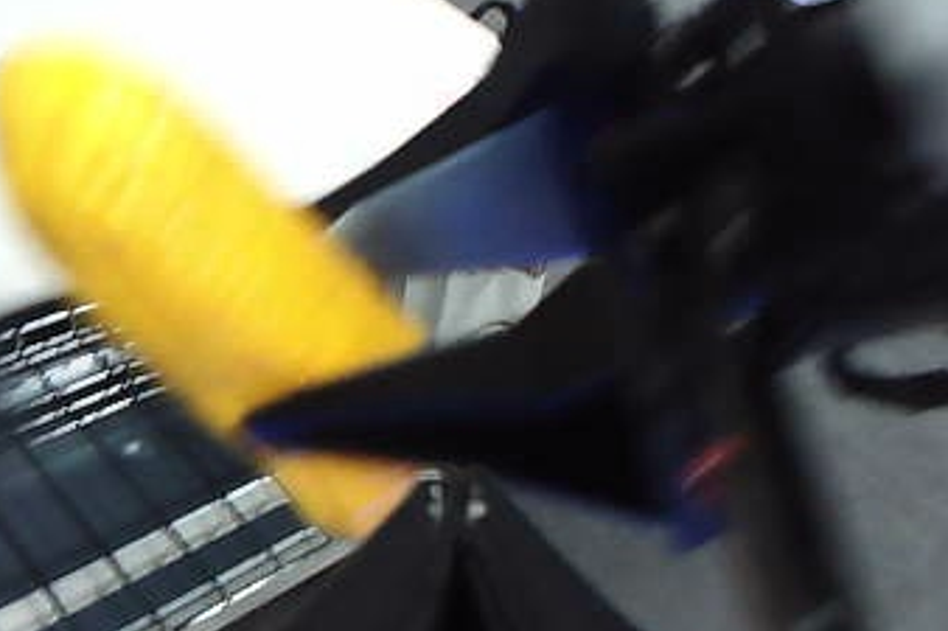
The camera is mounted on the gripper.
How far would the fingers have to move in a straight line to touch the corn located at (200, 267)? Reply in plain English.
Straight-line range from the fingertips to the corn located at (200, 267): 11.8cm.

